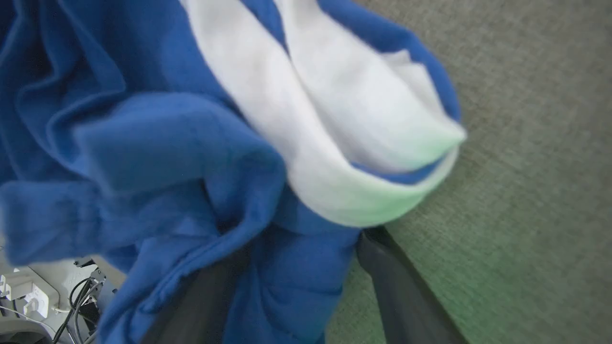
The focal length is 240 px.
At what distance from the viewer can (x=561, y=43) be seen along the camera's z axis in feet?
0.20

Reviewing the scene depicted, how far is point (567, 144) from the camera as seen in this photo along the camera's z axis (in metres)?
0.07

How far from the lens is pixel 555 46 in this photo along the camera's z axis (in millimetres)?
63

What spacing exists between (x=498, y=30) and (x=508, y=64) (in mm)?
11

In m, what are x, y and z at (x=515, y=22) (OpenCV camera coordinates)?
(0.062, -0.044, 0.065)

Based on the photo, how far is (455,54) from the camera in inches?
2.82

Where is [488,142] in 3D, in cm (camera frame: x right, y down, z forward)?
(5.7, -0.9, 7.2)

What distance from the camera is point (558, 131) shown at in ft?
0.21

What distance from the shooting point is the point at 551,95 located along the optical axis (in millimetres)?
65

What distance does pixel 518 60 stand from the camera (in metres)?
0.07

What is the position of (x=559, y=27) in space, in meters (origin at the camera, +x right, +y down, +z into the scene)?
(0.072, -0.041, 0.062)

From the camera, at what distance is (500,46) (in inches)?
2.65

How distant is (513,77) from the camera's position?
2.67 inches

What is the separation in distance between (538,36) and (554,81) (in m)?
0.01
